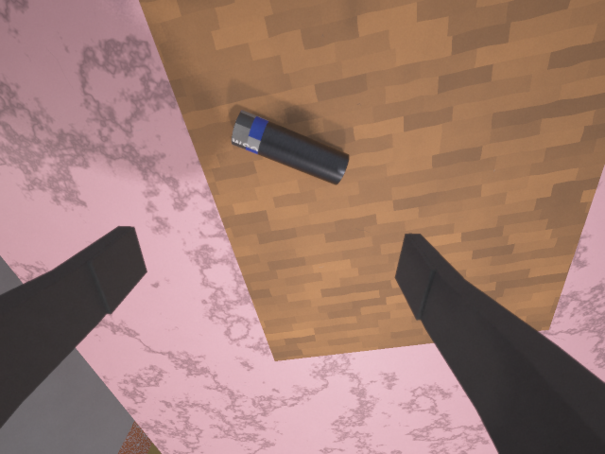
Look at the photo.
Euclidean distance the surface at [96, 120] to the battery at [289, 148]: 0.13 m
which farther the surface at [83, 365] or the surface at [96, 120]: The surface at [83, 365]
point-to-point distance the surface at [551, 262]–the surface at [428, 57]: 0.19 m
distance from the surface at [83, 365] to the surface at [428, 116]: 0.74 m
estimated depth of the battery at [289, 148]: 0.16 m
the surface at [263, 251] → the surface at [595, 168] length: 0.24 m
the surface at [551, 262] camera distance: 0.22 m
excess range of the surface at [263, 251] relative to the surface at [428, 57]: 0.06 m
